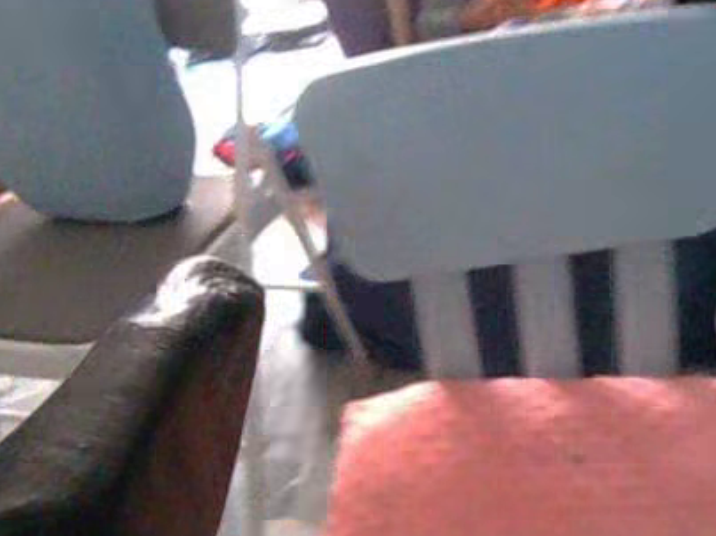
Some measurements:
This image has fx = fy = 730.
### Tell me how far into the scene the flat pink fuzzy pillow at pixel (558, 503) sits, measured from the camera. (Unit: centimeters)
52

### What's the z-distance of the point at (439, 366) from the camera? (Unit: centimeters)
66

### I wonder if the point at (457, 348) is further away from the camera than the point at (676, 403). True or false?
True

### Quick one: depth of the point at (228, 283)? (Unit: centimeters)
10

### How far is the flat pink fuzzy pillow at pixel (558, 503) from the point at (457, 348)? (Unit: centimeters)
18

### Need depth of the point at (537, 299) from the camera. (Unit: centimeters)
62

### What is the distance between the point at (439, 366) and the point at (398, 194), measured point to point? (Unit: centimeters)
17

